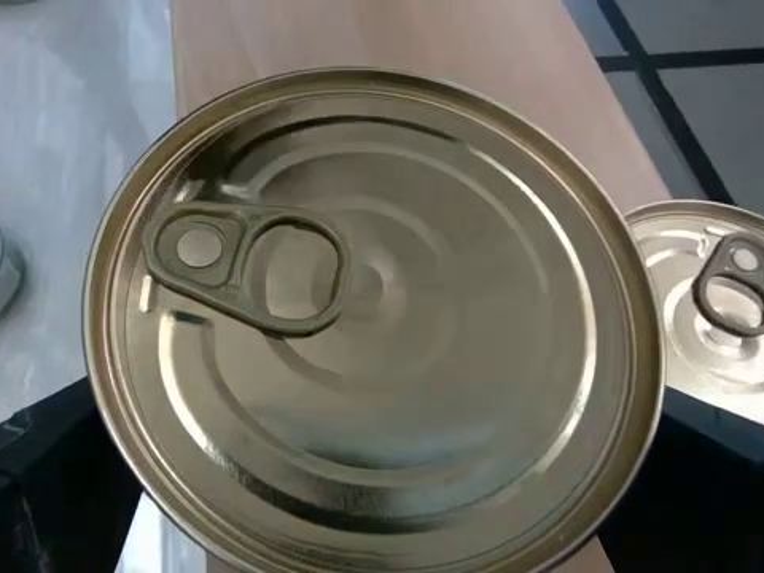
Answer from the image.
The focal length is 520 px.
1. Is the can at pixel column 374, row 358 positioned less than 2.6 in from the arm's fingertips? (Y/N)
Y
